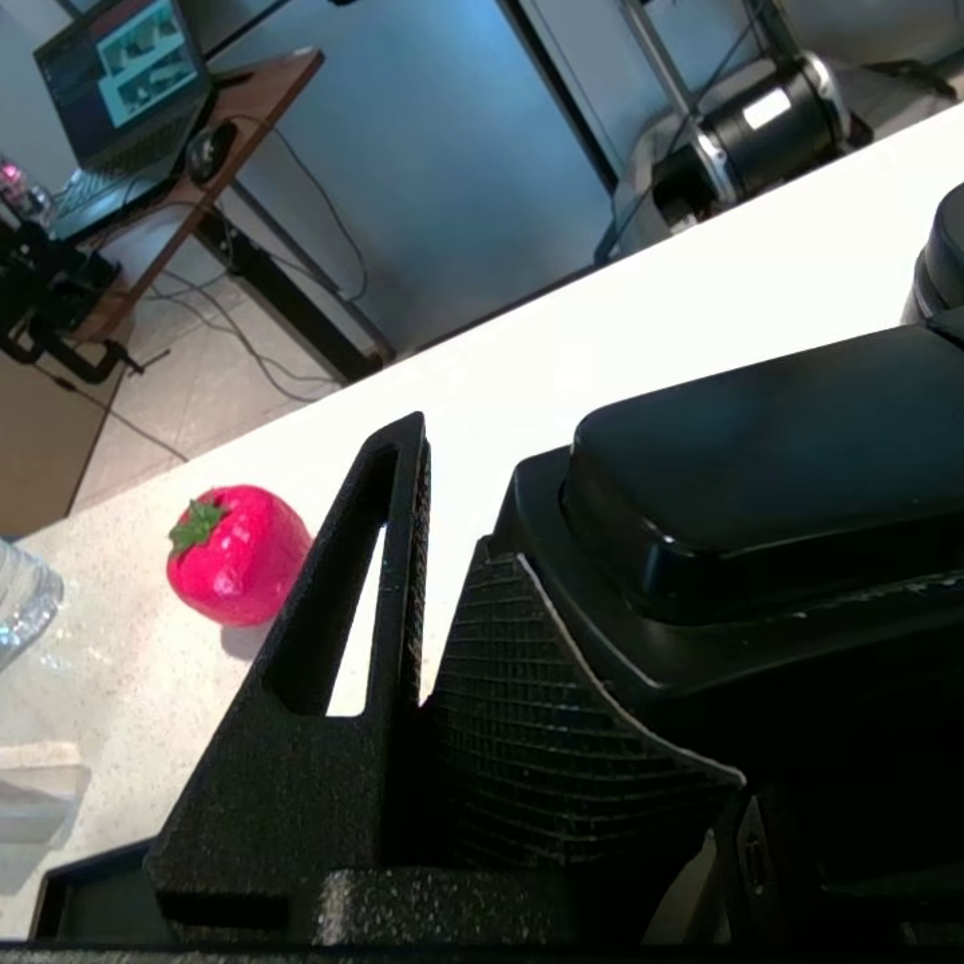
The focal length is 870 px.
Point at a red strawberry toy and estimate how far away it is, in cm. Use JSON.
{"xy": [233, 554], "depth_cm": 45.2}
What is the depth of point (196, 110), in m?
1.258
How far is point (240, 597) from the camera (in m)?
0.457
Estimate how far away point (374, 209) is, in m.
1.791
